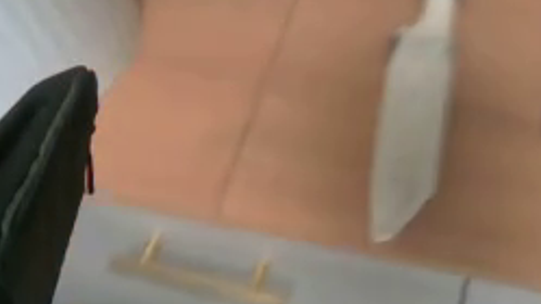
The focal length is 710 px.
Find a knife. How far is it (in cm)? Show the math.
Location: (411, 133)
Endpoints: (386, 73), (451, 82)
Apparent span = √((451 - 386)² + (82 - 73)²) = 66 px
True span ≈ 4.2 cm
Distance = focal length × true span / apparent span = 710 × 4.2 / 66 = 45.2 cm
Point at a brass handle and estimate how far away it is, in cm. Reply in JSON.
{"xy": [250, 294], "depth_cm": 58.6}
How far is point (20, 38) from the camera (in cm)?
42.1
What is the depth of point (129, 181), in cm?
45.9
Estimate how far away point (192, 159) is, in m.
0.46
